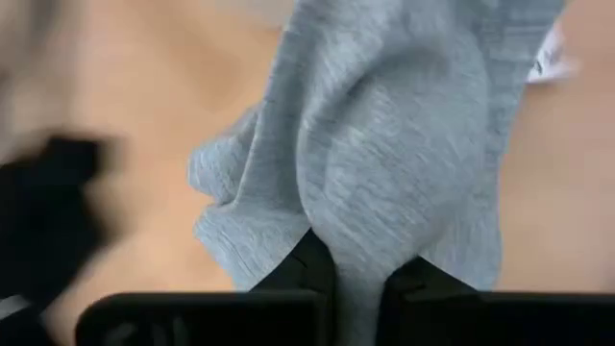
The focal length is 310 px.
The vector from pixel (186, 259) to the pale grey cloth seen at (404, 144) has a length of 27 cm.
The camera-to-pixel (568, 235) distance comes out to 18 cm.
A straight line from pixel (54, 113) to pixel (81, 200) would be 10 cm long.
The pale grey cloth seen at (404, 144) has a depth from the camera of 8 cm.
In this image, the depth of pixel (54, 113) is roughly 34 cm.
